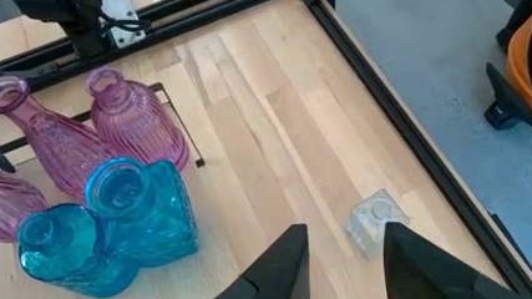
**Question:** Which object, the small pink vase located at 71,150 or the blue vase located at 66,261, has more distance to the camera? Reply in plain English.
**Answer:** Between the small pink vase located at 71,150 and the blue vase located at 66,261, the greater distance from the camera belongs to the small pink vase.

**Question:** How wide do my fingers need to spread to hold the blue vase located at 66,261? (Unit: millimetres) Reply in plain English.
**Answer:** Width-wise, the blue vase located at 66,261 comes in at 56 millimetres.

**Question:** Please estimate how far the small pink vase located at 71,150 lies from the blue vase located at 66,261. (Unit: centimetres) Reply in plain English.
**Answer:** The Euclidean distance from the small pink vase located at 71,150 to the blue vase located at 66,261 measures 11.2 centimetres.

